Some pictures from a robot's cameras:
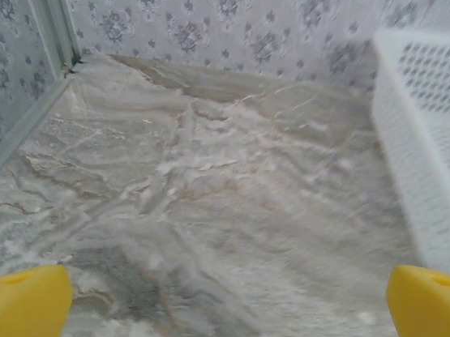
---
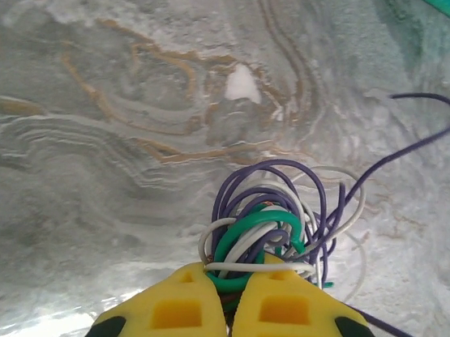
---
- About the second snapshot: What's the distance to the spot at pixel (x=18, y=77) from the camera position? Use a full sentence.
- The camera is separated from the spot at pixel (x=18, y=77) by 4 inches.
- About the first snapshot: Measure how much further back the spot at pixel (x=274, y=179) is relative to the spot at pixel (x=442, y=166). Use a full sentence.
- The additional distance from the camera to the spot at pixel (x=274, y=179), beyond the spot at pixel (x=442, y=166), is 5 inches.
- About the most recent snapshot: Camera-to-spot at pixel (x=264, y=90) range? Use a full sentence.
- Along the camera's viewing axis, the spot at pixel (x=264, y=90) is 6 inches out.
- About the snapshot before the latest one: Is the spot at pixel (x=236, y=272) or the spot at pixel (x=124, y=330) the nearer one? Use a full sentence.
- The nearer to the camera, of the spot at pixel (x=236, y=272) and the spot at pixel (x=124, y=330), is the spot at pixel (x=124, y=330).
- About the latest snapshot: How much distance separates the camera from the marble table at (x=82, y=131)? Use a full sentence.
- The camera is separated from the marble table at (x=82, y=131) by 4 inches.
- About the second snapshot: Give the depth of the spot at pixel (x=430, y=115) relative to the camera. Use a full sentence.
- The range from the camera to the spot at pixel (x=430, y=115) is 11 inches.
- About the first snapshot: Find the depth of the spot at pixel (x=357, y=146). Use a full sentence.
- The distance between the lens and the spot at pixel (x=357, y=146) is 15 inches.
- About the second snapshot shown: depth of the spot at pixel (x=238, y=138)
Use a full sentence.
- The spot at pixel (x=238, y=138) has a depth from the camera of 6 inches.
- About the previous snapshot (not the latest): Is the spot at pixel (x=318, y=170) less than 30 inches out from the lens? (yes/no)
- Yes.
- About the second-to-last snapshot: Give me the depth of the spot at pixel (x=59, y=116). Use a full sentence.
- The camera depth at the spot at pixel (x=59, y=116) is 15 inches.
